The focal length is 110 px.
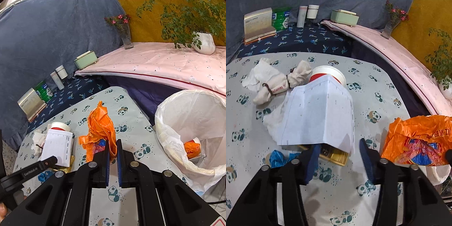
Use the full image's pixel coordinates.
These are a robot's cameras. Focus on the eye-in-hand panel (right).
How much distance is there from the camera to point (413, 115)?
51.3cm

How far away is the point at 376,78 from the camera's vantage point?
1.068 ft

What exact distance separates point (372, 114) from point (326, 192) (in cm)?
18.0

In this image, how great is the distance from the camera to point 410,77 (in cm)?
36.0

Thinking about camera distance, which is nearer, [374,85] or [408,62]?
[374,85]

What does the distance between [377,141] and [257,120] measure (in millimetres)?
236

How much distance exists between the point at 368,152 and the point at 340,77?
140mm

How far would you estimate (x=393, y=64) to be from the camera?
1.299ft

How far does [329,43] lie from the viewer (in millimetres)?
536

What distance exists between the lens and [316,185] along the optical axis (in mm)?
132

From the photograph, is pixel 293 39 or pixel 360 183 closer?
pixel 360 183

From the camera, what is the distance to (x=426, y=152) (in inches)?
4.71

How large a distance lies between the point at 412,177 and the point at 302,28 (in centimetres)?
90.9

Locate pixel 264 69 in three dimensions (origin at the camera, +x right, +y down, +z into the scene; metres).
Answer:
(-0.184, -0.106, 0.199)

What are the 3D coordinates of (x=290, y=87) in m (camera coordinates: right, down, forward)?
(-0.103, -0.055, 0.206)

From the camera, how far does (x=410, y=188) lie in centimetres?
4.6

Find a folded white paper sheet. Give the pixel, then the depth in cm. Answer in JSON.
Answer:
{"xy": [320, 114], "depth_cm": 12.4}
